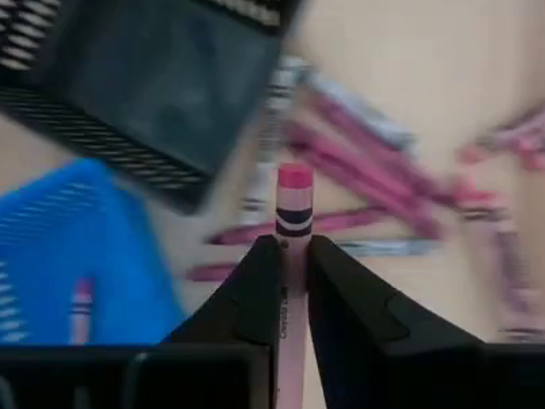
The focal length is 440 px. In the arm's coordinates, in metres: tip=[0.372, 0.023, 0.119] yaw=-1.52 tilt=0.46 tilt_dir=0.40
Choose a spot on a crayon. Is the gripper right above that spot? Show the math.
Crayon: at (294, 180)
Spot straight below the gripper: (317, 231)
Gap right in the image ≈ -0.001 m
Gap up in the image ≈ 0.017 m
Image right, in the arm's axes = (cos(yaw), sin(yaw)) = (cos(-1.52), sin(-1.52)) = (0.051, -0.999)
Image up, in the arm's axes = (-sin(yaw), cos(yaw)) = (0.999, 0.051)
Move = gap right × image right + gap up × image up = -0.001 × (0.051, -0.999) + 0.017 × (0.999, 0.051) = (0.017, 0.002) m
Target = tip + move = (0.372, 0.023) + (0.017, 0.002) = (0.389, 0.025) m
Distance to move = √(0.017² + 0.002²) = 0.017 m
Lined up (within 0.02 m)? 0.017 < 0.02, so yes
